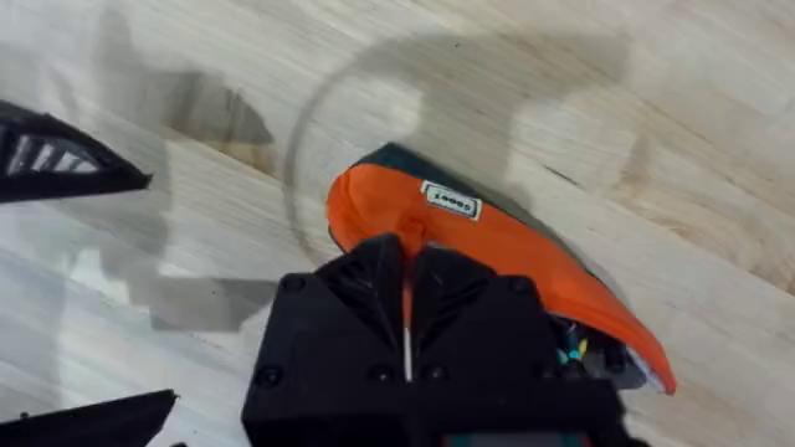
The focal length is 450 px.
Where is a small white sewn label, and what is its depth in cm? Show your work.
Pixel: (451, 200)
Edge pixels: (421, 189), (480, 211)
Apparent size = sqrt((480 - 421)^2 + (211 - 189)^2) = 63 px
Real size: about 3.7 cm
Depth = focal length * real size / apparent size = 450 * 3.7 / 63 = 26.4 cm
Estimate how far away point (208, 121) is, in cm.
30.0
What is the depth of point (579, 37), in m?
0.282
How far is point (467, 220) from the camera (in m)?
0.258
